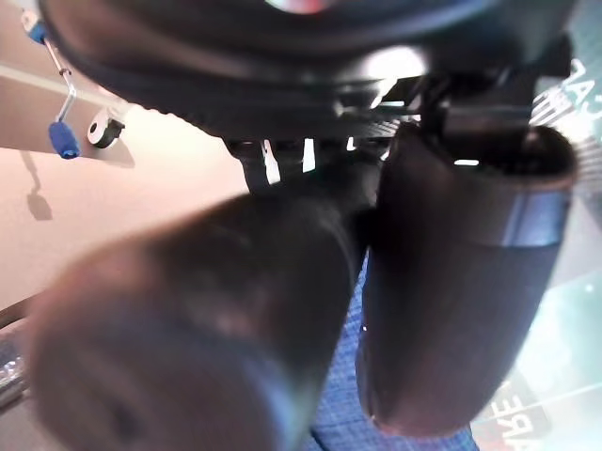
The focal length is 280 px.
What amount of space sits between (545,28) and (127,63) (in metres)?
0.07

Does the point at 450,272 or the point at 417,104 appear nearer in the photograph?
the point at 450,272

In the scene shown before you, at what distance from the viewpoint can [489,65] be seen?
0.154 feet

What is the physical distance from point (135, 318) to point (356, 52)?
0.05m

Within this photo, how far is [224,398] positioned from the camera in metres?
0.04

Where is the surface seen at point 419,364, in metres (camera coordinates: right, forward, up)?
(0.021, 0.057, -0.026)

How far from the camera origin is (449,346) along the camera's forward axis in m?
0.05

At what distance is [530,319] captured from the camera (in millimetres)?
52

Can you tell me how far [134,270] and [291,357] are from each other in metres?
0.03

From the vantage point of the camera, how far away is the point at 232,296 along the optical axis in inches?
1.93

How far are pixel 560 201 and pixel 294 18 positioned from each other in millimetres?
47

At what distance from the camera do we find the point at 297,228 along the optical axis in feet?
0.21

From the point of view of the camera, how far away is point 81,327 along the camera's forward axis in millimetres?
43

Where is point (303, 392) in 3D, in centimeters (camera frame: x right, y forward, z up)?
(-0.2, 5.2, -2.8)

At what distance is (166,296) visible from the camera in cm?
4.6

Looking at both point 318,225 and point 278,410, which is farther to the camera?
point 318,225

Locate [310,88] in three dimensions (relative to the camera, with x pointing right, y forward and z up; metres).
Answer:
(-0.001, 0.053, 0.028)

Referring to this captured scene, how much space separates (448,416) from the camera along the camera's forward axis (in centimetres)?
6.0

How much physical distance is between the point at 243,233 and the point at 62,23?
43 mm

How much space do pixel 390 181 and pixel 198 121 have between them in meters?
0.05
